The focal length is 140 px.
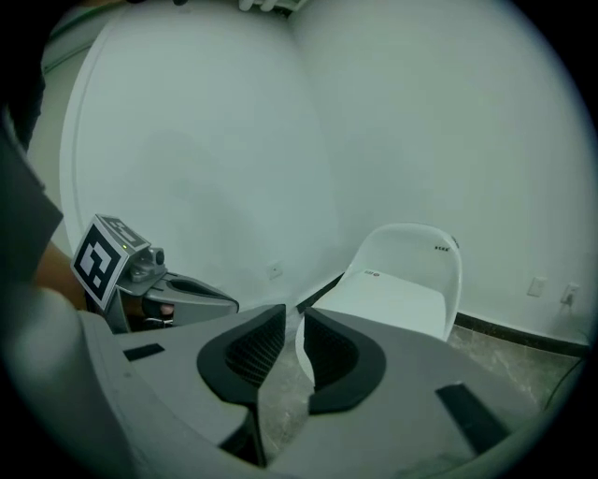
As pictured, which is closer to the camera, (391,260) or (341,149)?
(391,260)

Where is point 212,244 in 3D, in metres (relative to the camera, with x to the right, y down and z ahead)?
(-0.380, 0.029, 0.562)

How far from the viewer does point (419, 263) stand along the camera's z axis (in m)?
0.355

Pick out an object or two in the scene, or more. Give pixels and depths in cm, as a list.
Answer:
- lid [392,299]: 32.7 cm

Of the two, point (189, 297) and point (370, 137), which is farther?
point (370, 137)

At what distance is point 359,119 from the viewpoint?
0.586m

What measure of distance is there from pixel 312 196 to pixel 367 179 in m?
0.329

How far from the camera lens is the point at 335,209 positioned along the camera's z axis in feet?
3.070

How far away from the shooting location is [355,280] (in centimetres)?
46.3

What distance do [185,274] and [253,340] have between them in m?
0.649

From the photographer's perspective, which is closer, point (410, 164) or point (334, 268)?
point (410, 164)

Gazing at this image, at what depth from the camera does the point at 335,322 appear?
0.260 ft

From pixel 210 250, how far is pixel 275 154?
1.824ft

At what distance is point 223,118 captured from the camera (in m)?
0.476

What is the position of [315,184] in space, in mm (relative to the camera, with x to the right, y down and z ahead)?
(97, -323, 823)

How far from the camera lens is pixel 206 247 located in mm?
550

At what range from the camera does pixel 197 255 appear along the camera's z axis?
53.0 cm

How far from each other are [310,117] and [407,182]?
2.302 ft
